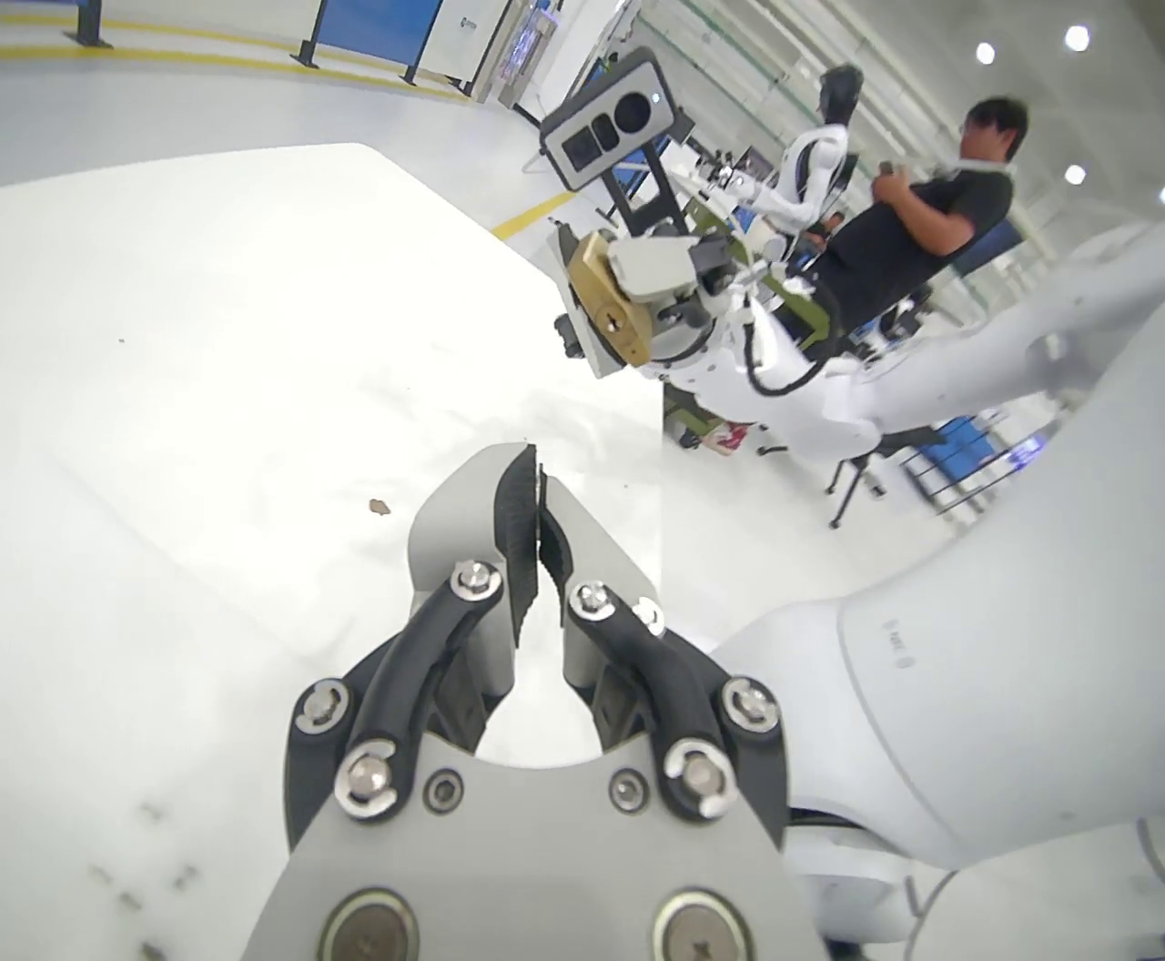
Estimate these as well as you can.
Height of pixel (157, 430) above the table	0.000 m
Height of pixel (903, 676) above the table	0.118 m
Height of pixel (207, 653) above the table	0.000 m
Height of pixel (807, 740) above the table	0.037 m
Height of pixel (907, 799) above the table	0.078 m
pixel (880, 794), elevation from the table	0.064 m
